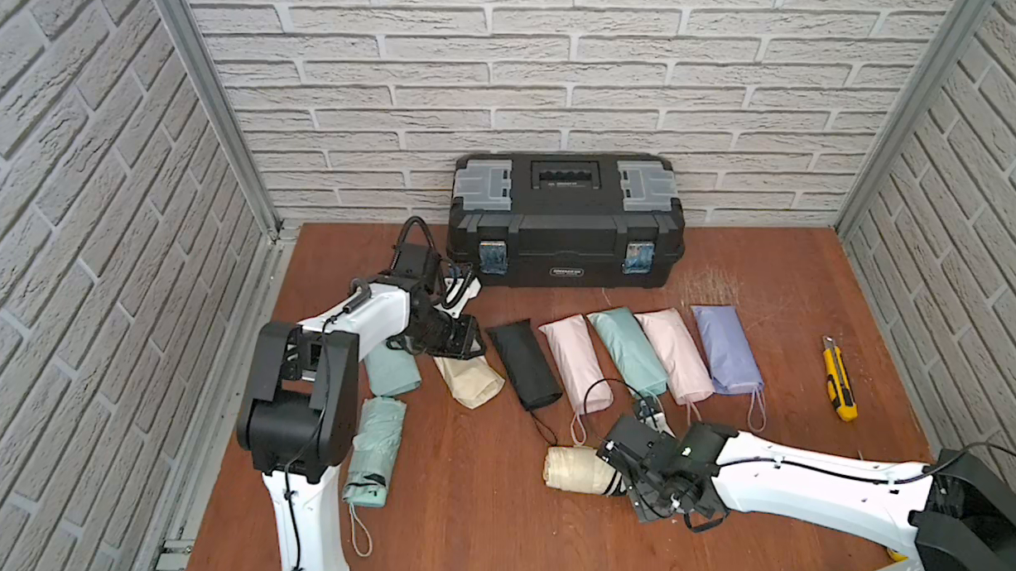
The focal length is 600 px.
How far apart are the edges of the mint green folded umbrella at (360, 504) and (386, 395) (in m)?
0.164
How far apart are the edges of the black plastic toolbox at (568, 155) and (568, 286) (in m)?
0.238
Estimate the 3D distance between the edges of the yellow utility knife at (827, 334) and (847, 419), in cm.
15.4
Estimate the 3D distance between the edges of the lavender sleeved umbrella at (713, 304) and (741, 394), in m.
0.172
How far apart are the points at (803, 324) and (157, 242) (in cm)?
107.1
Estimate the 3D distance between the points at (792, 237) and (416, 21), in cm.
83.5
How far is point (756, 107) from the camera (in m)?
1.075
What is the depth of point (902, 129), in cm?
104.6
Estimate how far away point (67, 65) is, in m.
0.706
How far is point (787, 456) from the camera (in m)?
0.555
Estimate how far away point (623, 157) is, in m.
1.112
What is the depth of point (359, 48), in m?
0.979
